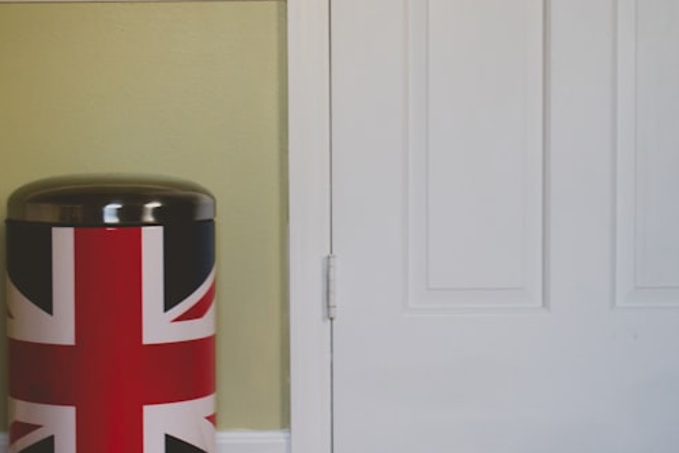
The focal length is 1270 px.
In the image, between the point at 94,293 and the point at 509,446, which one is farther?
the point at 509,446

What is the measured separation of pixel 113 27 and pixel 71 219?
50 cm

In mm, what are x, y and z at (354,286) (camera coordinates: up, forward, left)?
(-119, 2535, -30)

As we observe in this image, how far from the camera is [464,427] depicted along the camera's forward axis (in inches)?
101

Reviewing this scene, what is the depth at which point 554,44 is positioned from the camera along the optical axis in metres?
2.53

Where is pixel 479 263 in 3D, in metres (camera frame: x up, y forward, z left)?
(-0.07, 2.55, -0.28)

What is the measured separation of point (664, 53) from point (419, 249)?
0.63m

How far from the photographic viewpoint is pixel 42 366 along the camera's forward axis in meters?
2.21

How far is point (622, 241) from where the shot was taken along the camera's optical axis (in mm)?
2563

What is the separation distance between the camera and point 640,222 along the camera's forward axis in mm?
2568

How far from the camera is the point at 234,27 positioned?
250 centimetres

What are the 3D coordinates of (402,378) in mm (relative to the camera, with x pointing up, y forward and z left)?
(-305, 2548, -125)

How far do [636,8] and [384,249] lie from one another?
0.69 m

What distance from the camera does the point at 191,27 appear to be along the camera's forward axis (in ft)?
8.19

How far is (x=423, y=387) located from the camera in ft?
8.37

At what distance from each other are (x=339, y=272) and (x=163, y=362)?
46 cm

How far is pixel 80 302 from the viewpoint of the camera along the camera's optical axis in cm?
218

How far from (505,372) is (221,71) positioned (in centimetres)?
83

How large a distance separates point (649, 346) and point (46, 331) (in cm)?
119

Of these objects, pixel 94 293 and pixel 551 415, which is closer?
pixel 94 293
